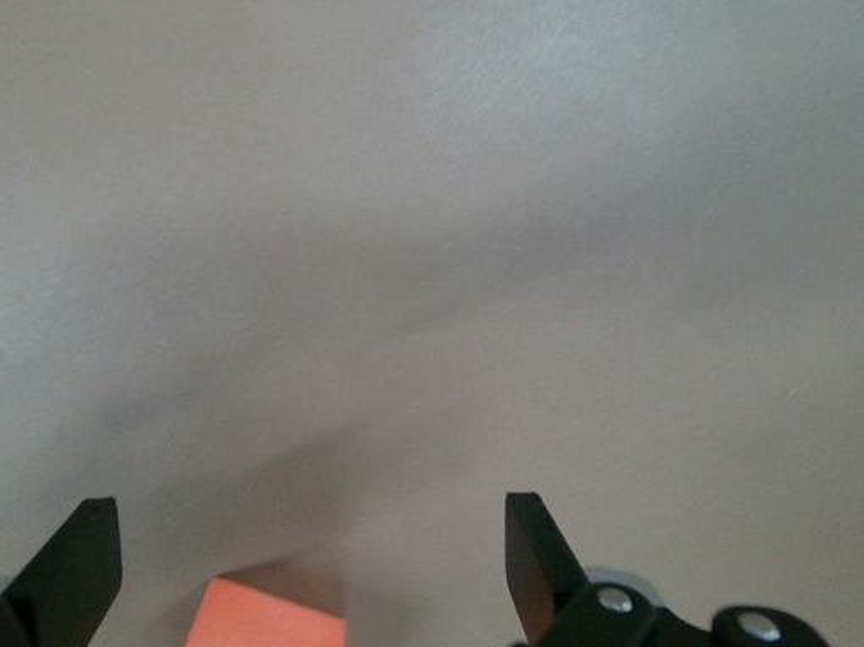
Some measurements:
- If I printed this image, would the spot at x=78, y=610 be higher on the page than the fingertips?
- No.
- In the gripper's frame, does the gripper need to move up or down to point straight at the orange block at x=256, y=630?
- Down.
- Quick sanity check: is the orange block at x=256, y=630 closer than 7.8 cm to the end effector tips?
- No.
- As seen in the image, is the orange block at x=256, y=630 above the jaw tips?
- No.
